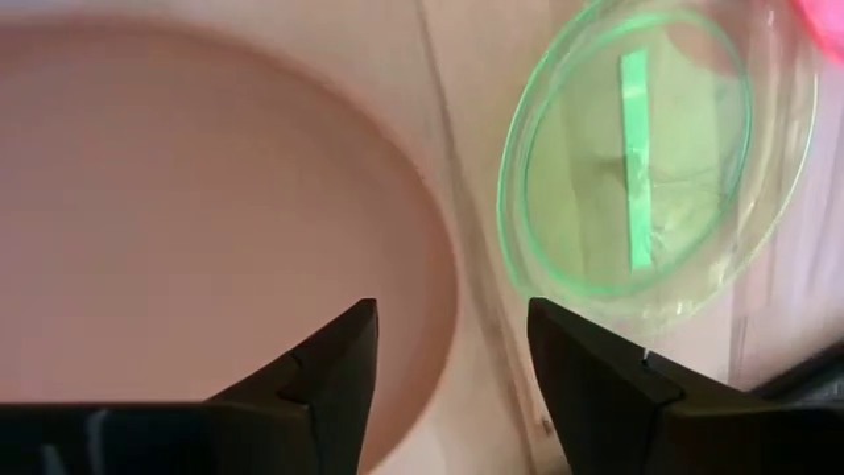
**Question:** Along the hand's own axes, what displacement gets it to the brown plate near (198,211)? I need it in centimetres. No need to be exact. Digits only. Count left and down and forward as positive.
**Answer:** [+8, -2, +3]

